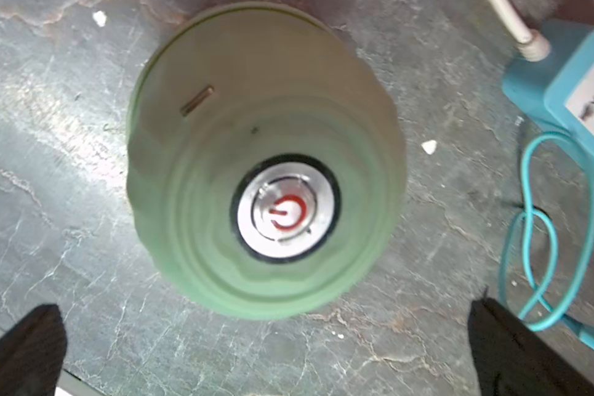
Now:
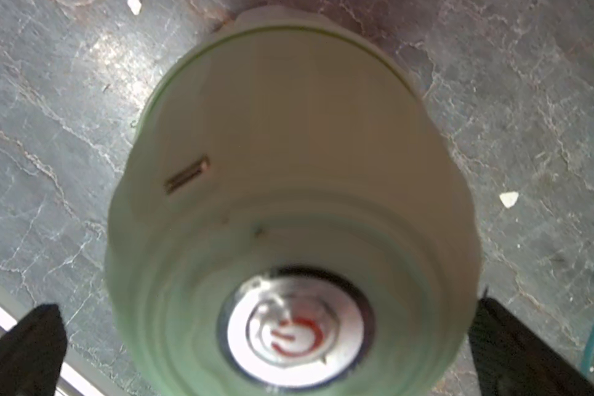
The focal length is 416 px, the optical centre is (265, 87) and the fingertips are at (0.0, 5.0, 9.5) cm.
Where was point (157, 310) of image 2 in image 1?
[184, 211]
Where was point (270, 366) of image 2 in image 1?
[271, 241]
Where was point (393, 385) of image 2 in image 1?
[359, 240]
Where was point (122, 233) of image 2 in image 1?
[150, 154]
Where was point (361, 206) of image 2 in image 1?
[321, 103]
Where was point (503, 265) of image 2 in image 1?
[433, 204]
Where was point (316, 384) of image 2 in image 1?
[305, 251]
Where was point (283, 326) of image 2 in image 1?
[277, 204]
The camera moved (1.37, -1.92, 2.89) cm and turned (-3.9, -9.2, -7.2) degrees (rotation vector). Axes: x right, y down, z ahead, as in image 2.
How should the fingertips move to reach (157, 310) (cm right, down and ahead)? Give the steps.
Match in image 1: (184, 211)
Lens distortion: small
With the camera's turn undone = (184, 211) rotated by (3.9, 9.2, 7.2) degrees = (240, 172)
Shift in y = 172 − 310 = -138 px
Pixels from centre = 172 − 87 = 85 px
Depth = (focal length × move down − pixels from centre × move ahead) / shift = (416 × (-1.92) − 85 × 2.89) / (-138) = (-798.72 − 245.65) / (-138) = -1044.37 / (-138) = 7.6 cm
Right of the camera ≈ -1.9 cm
Down from the camera ≈ 3.8 cm
From the fingertips = (right, down, depth) − fingertips = (-1.9, 3.8, 7.6) − (0.0, 5.0, 9.5) = (-1.9, -1.2, -1.9) cm
Would the fingertips close on that exact spot? no
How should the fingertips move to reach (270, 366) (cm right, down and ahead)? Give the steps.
Match in image 1: (271, 241)
Lens distortion: small
With the camera's turn undone = (271, 241) rotated by (3.9, 9.2, 7.2) degrees = (320, 215)
Shift in y = 215 − 366 = -151 px
Pixels from centre = 215 − 87 = 128 px
Depth = (focal length × move down − pixels from centre × move ahead) / shift = (416 × (-1.92) − 128 × 2.89) / (-151) = (-798.72 − 369.92) / (-151) = -1168.64 / (-151) = 7.7 cm
Right of the camera ≈ 0.1 cm
Down from the camera ≈ 4.9 cm
From the fingertips = (right, down, depth) − fingertips = (0.1, 4.9, 7.7) − (0.0, 5.0, 9.5) = (0.1, -0.1, -1.8) cm
Would the fingertips close on that exact spot? yes
